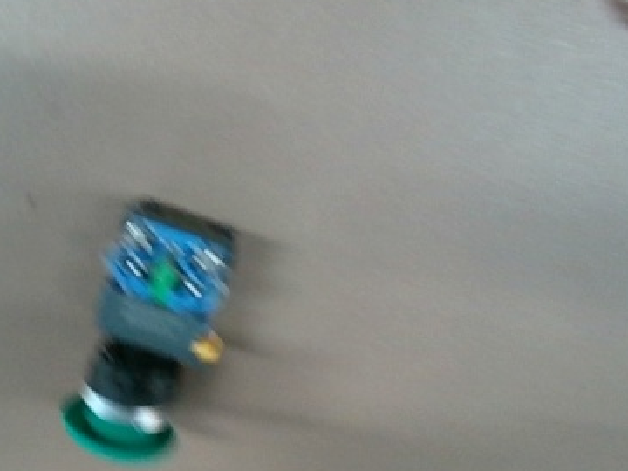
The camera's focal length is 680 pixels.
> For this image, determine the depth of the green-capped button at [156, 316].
~19.8 cm
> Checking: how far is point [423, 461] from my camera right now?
~24.2 cm
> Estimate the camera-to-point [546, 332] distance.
~23.2 cm
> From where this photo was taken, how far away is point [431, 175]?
~21.9 cm
